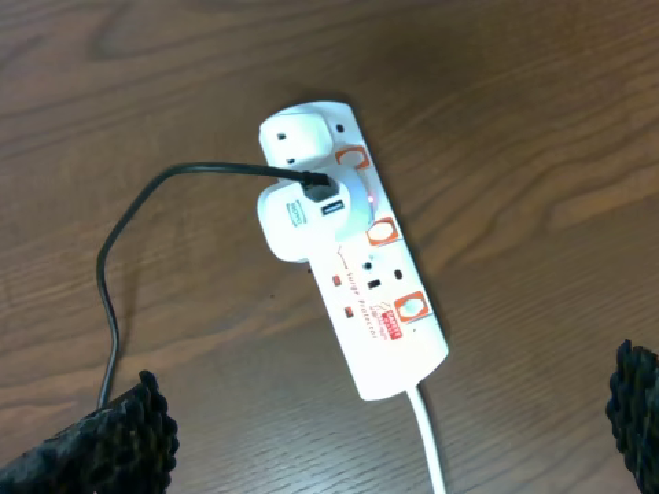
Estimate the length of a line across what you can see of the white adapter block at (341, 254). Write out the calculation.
Physical size ≈ 20.8 cm
Edges: (283, 110), (398, 392)
Size in the image = √((398 - 283)² + (392 - 110)²) = 305 px
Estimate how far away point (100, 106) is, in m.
0.348
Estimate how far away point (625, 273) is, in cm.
31.8
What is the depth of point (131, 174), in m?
0.341
